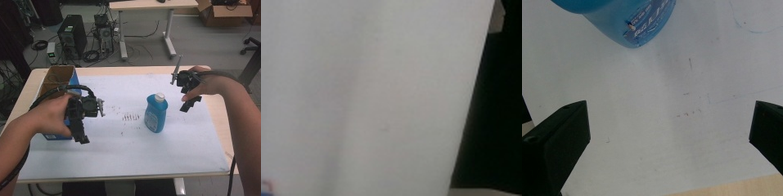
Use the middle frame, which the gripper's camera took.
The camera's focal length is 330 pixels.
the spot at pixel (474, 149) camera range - 40 cm.
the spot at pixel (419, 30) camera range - 25 cm.
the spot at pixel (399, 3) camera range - 24 cm.
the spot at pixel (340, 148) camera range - 25 cm.
